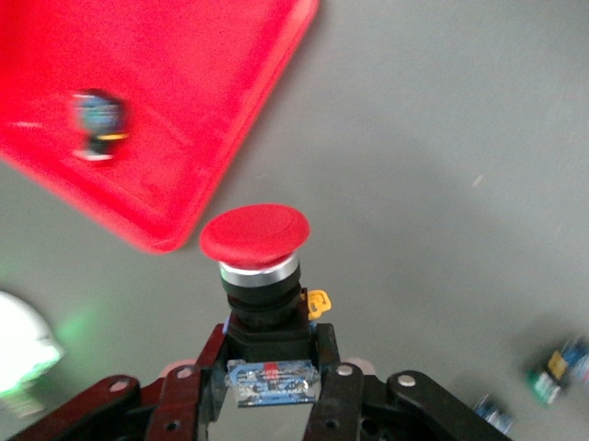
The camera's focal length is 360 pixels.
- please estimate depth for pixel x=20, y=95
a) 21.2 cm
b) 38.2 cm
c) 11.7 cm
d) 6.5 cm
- b
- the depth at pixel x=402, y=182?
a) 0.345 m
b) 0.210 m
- a
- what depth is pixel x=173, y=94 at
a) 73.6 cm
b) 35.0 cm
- b
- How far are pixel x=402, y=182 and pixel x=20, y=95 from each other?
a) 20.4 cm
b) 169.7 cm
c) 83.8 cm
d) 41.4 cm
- d
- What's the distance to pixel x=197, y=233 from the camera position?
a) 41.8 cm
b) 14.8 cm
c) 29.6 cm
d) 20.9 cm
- a
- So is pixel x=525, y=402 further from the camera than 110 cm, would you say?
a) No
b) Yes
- a
